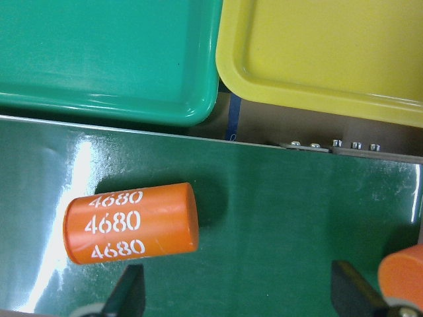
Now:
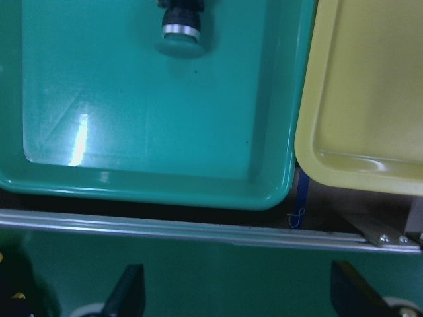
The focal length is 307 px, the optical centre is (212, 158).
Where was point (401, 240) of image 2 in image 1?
[313, 145]
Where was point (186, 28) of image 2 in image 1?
out of view
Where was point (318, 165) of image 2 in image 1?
[238, 79]
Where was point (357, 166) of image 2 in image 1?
[281, 86]
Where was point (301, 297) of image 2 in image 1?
[209, 193]
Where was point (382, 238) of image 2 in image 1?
[293, 143]
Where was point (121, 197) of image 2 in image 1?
[53, 106]
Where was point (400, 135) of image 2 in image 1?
[328, 62]
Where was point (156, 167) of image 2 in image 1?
[94, 87]
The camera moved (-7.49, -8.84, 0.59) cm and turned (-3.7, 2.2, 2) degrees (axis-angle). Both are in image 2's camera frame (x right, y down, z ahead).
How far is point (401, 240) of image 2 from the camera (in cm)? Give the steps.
Match in image 1: (313, 145)
Lens distortion: small
Without the rotation = (313, 145) rotated by (3.7, -2.2, -2) degrees = (300, 122)
Shift in y = 122 - 240 = -118 px
Pixels from centre = 122 - 158 = -36 px
Depth = (focal length * move down - pixels from centre * move ahead) / shift = (307 * (-8.84) - (-36) * 0.59) / (-118) = (-2713.88 - (-21.24)) / (-118) = -2692.64 / (-118) = 22.8 cm
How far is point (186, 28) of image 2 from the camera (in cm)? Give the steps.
Match in image 1: out of view, so can't triangulate
Depth by eye: about 22.2 cm
